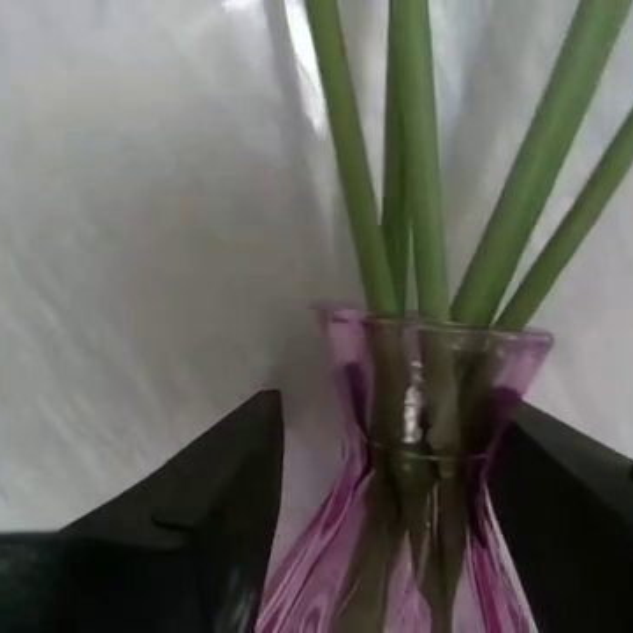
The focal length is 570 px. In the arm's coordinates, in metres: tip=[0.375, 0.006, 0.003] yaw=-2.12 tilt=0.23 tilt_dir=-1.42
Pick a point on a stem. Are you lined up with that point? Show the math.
Stem: pixel (591, 41)
Where the gripper would land: (382, 417)
Gap right in the picture ~ 0.036 m
Gap up in the picture ~ 0.068 m
Picture right, in the arm's axes = (cos(yaw), sin(yaw)) = (cos(-2.12), sin(-2.12)) = (-0.522, -0.853)
Picture up, in the arm's axes = (-sin(yaw), cos(yaw)) = (0.853, -0.522)
Move = gap right * picture right + gap up * picture up = 0.036 * (-0.522, -0.853) + 0.068 * (0.853, -0.522) = (0.039, -0.066) m
Target = tip + move = (0.375, 0.006) + (0.039, -0.066) = (0.414, -0.060) m
Distance to move = sqrt(0.039**2 + (-0.066)**2) = 0.077 m
Lined up (within 0.02 m)? 0.077 >= 0.02, so no
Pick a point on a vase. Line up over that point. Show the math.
Vase: pixel (396, 563)
Where the gripper would land: (382, 417)
Gap right in the picture ~ 0.000 m
Gap up in the picture ~ -0.022 m
Picture right, in the arm's axes = (cos(yaw), sin(yaw)) = (cos(-2.12), sin(-2.12)) = (-0.522, -0.853)
Picture up, in the arm's axes = (-sin(yaw), cos(yaw)) = (0.853, -0.522)
Move = gap right * picture right + gap up * picture up = 0.000 * (-0.522, -0.853) + (-0.022) * (0.853, -0.522) = (-0.019, 0.011) m
Target = tip + move = (0.375, 0.006) + (-0.019, 0.011) = (0.356, 0.017) m
Distance to move = sqrt((-0.019)**2 + 0.011**2) = 0.022 m
Lined up before moving (within 0.02 m)? 0.022 >= 0.02, so no
